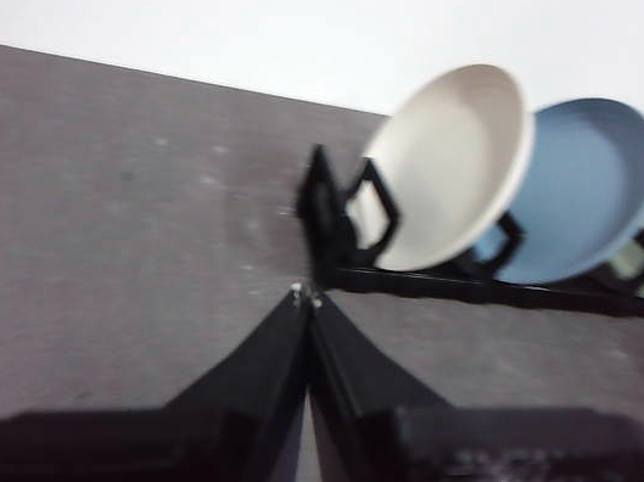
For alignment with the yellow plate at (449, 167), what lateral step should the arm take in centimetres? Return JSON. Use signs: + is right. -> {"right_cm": 13.3}
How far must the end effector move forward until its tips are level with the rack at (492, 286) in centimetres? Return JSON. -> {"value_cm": 32.5}
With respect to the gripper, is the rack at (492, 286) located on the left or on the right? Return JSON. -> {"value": "right"}
